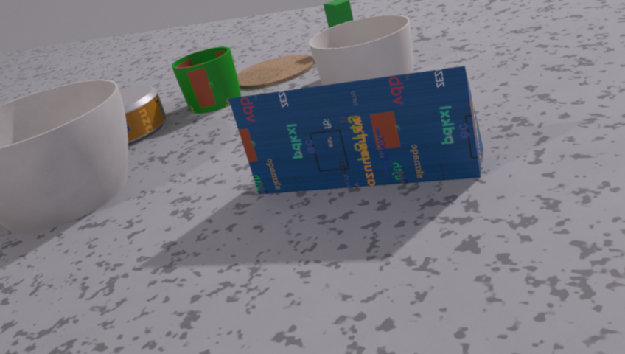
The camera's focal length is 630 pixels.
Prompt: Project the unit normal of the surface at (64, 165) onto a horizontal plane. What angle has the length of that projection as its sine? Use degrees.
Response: 77°.

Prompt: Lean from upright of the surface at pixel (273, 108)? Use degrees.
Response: 0°.

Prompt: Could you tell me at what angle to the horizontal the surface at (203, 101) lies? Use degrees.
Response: 85°.

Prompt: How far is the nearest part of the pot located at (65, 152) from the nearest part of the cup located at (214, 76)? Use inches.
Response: 3.6 inches.

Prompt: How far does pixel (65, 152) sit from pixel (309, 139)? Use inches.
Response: 6.7 inches.

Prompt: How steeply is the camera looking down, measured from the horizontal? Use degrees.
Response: 26°.

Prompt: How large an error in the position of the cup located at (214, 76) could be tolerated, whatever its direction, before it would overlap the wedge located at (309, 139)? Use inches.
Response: 6.9 inches.

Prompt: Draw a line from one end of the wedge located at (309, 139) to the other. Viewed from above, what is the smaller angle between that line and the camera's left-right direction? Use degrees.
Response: 16°.

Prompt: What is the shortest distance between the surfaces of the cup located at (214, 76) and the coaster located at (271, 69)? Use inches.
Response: 0.3 inches.

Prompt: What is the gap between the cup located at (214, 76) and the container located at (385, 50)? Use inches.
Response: 3.1 inches.

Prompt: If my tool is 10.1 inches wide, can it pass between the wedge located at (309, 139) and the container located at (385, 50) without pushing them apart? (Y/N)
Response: N.

